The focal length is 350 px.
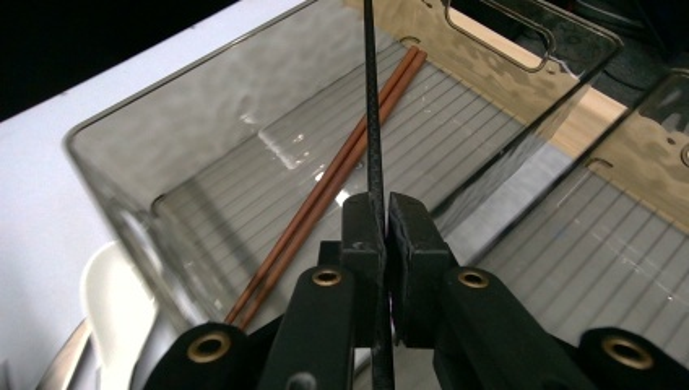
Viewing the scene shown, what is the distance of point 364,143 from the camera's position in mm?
249

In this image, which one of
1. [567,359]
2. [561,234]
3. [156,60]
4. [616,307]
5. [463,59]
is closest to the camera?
[567,359]

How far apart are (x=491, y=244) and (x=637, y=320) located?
8.2 cm

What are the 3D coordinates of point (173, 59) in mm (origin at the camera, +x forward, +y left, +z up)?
(315, 153, 122)

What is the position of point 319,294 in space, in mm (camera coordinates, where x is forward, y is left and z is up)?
(64, 5, -18)

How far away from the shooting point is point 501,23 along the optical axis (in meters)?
0.239

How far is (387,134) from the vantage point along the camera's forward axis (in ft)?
0.848

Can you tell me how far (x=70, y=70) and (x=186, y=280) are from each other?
25.8 centimetres

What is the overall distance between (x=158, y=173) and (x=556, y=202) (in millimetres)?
259

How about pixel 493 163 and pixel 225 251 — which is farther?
pixel 225 251

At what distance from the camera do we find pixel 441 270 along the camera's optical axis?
72mm

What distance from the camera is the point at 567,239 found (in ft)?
0.698

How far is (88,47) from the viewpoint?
0.328 metres

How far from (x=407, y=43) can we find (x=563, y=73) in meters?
0.128

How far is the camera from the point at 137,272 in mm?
140

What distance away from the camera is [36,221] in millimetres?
241

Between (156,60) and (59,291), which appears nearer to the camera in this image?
(59,291)
